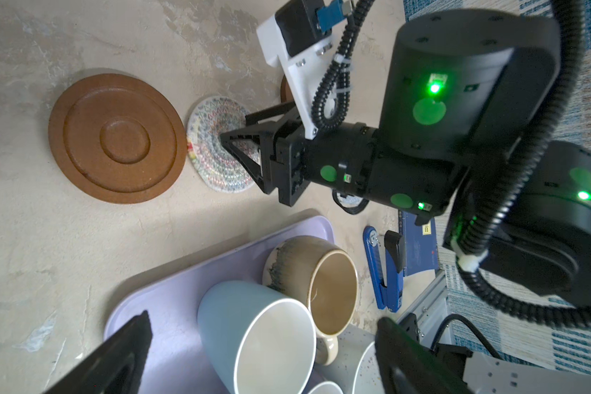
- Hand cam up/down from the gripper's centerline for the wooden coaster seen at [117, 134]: up
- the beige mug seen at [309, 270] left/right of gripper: right
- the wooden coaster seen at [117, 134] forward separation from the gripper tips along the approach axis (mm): 150
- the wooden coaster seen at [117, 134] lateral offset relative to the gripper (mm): 130 to the left
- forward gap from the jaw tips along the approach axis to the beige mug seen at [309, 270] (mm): 117
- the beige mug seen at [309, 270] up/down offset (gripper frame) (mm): 81 down
